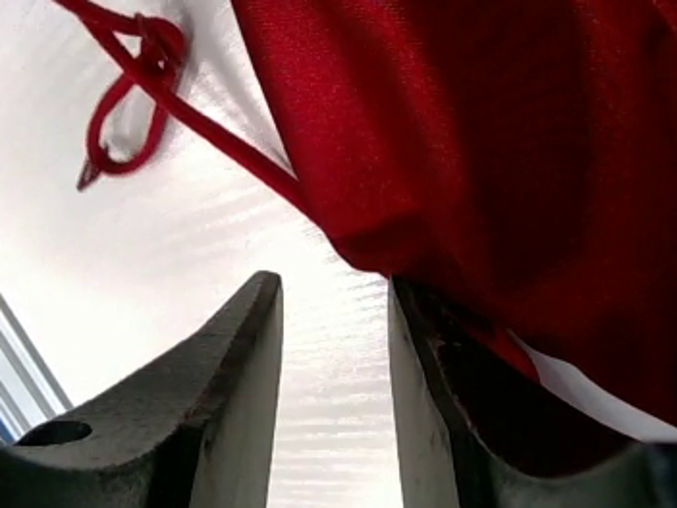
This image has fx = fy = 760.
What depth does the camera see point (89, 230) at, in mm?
approximately 215 mm
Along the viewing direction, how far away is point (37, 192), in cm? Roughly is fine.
approximately 22 cm
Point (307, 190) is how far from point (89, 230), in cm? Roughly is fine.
approximately 10 cm
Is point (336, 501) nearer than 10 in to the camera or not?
yes
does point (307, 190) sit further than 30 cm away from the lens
no
